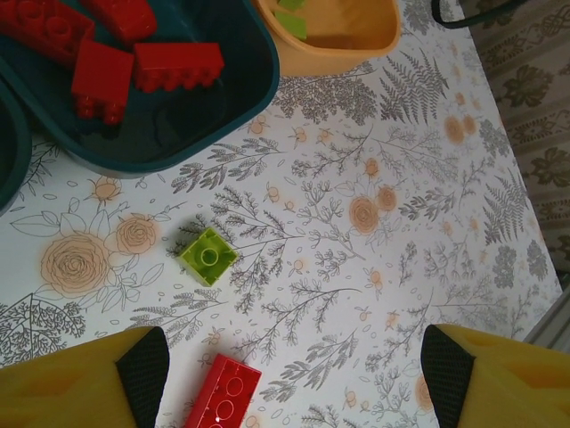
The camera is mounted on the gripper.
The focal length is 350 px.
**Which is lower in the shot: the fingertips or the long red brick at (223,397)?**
The long red brick at (223,397)

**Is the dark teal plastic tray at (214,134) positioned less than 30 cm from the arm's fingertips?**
Yes

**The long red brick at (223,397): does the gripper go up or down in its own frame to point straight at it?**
down

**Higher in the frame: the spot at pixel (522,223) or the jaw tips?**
The spot at pixel (522,223)

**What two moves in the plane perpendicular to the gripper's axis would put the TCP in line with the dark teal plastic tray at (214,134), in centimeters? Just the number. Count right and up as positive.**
(-4.9, 2.1)

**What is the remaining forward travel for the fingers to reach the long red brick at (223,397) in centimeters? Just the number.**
9.2

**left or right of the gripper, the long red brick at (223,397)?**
left

